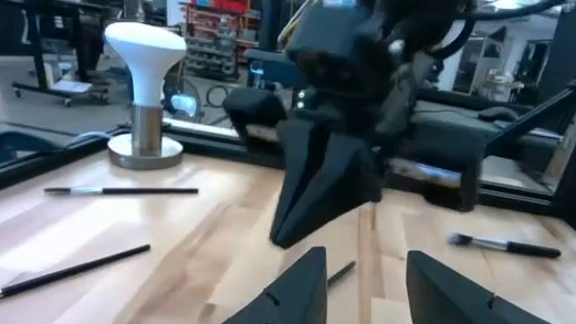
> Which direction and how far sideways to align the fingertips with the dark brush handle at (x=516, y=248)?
Right by 20.9 cm
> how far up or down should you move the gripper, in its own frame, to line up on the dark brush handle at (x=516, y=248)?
Down by 14.9 cm
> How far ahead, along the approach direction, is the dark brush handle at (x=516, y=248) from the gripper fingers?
About 30.0 cm
